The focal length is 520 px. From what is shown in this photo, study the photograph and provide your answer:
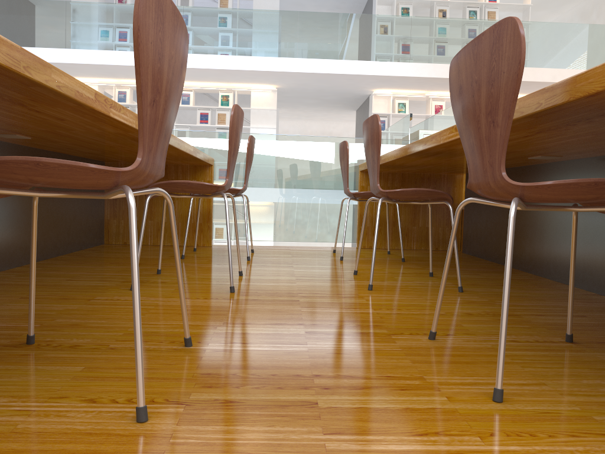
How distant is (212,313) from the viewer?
1575mm

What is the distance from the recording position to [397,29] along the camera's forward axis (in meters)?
8.42

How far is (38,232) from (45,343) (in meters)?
1.57

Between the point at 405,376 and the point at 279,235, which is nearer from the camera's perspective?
the point at 405,376

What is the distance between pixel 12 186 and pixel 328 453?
29.3 inches

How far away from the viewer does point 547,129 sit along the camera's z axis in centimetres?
141

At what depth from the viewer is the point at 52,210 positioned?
2739mm

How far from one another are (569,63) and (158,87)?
30.4ft

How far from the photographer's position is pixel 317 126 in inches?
538

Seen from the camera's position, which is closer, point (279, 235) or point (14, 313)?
point (14, 313)

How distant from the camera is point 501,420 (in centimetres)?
85

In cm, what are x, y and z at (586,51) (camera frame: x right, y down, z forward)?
(464, -286, 857)

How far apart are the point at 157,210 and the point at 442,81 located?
645cm

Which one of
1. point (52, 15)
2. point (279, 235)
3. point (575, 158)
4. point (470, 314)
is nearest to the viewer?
point (470, 314)

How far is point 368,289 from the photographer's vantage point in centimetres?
205

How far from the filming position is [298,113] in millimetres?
12307

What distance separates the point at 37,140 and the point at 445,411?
6.40ft

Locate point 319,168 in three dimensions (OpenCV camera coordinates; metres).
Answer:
(0.12, -0.42, 3.79)

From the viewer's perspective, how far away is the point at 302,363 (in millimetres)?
1121

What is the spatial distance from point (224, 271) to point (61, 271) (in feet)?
2.32

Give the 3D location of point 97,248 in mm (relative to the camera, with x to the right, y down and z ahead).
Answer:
(-1280, 135, 3277)

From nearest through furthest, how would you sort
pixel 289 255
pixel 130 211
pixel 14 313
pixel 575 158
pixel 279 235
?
pixel 130 211
pixel 14 313
pixel 575 158
pixel 289 255
pixel 279 235

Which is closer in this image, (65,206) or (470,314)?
(470,314)
